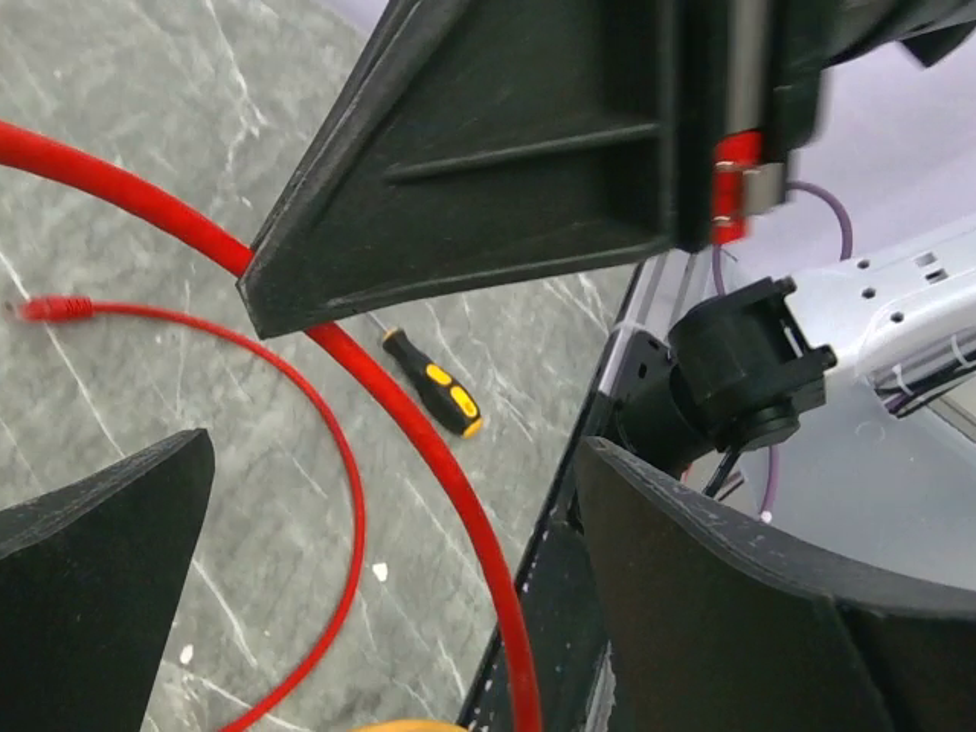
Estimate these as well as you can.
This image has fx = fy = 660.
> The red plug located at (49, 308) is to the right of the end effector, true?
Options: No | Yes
No
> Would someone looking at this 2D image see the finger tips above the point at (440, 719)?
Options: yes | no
yes
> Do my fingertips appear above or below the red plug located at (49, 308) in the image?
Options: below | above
below
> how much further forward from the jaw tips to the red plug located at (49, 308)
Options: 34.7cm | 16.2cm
16.2cm
